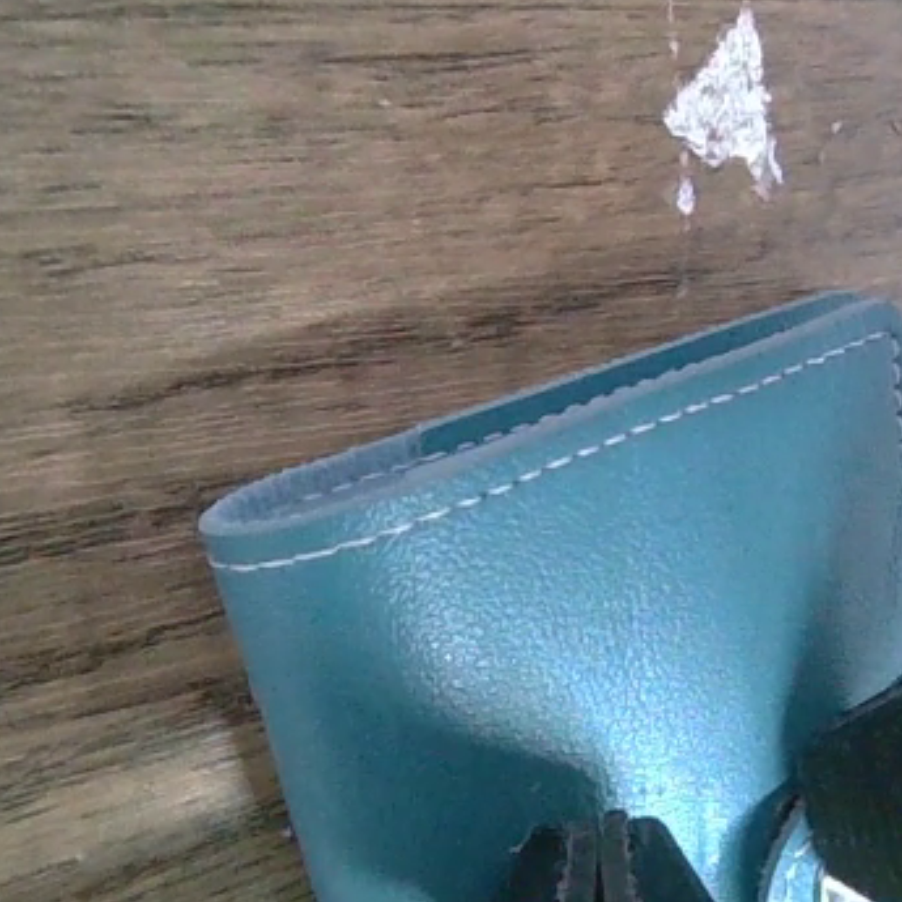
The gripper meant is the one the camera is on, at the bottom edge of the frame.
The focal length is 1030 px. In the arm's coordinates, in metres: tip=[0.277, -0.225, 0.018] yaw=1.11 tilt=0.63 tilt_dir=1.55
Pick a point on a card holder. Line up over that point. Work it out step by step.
Card holder: pixel (568, 602)
Where the gripper would land: (516, 815)
Error right in the image: about -0.003 m
Error up in the image: about 0.027 m
Image right, in the arm's axes = (cos(yaw), sin(yaw)) = (cos(1.11), sin(1.11)) = (0.445, 0.896)
Image up, in the arm's axes = (-sin(yaw), cos(yaw)) = (-0.896, 0.445)
Move = error right * image right + error up * image up = -0.003 * (0.445, 0.896) + 0.027 * (-0.896, 0.445) = (-0.026, 0.009) m
New position = tip + move = (0.277, -0.225) + (-0.026, 0.009) = (0.251, -0.216) m
Length of the move = sqrt((-0.026)^2 + 0.009^2) = 0.028 m
Lined up before the move (within 0.02 m)? 0.028 >= 0.02, so no
